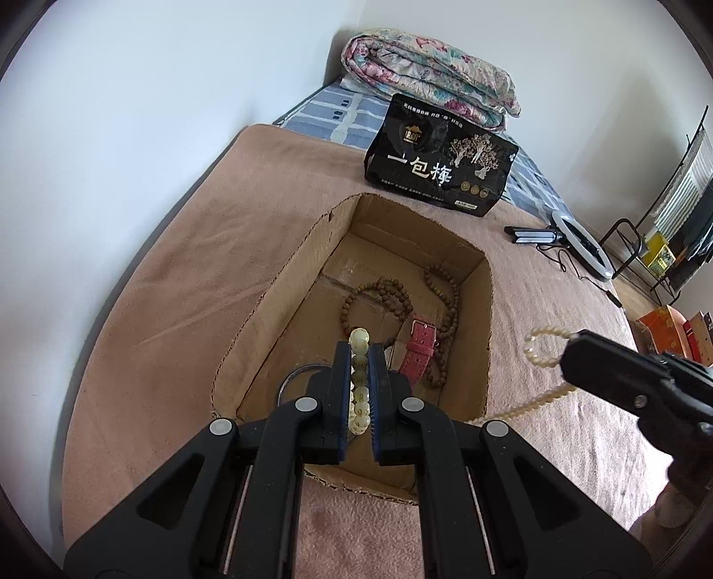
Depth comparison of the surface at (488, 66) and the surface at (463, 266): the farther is the surface at (488, 66).
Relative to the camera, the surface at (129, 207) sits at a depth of 20 cm.
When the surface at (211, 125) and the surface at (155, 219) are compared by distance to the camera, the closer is the surface at (155, 219).
